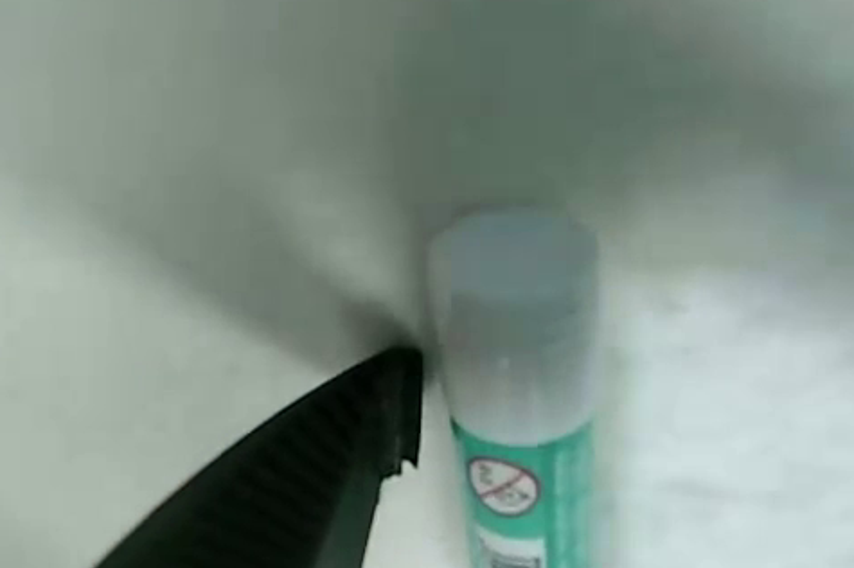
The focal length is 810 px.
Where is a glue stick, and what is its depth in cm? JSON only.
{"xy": [513, 288], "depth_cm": 9.9}
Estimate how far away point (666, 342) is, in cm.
11.1
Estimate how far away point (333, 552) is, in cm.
9.6
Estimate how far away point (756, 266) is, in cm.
10.3
